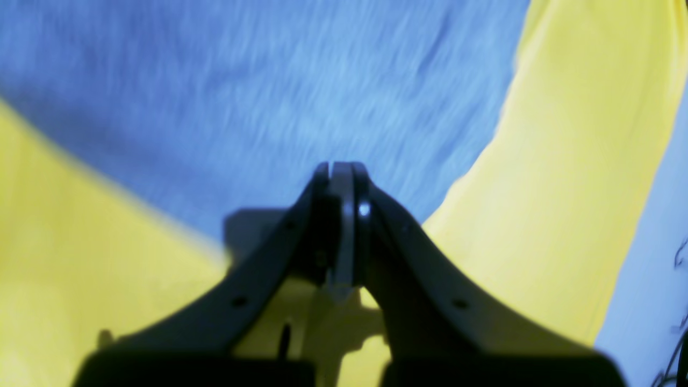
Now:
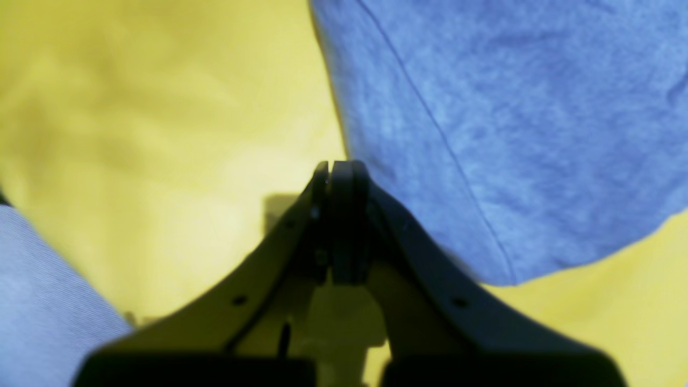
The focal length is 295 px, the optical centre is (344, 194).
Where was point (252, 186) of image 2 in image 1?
[10, 325]
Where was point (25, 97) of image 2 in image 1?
out of view
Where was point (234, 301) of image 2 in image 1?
on the gripper
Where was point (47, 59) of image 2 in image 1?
out of view
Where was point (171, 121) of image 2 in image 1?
out of view
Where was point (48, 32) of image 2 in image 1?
out of view
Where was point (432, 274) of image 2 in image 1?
on the gripper
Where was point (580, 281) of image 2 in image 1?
hidden
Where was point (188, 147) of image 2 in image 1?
out of view
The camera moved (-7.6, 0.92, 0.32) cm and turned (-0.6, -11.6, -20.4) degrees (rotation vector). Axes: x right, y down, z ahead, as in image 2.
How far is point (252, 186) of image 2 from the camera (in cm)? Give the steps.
In image 1: (10, 325)
Lens distortion: too large to triangulate
Depth ~ 14.0 cm
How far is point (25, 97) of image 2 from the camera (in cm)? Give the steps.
In image 1: out of view, so can't triangulate
Depth ~ 12.3 cm
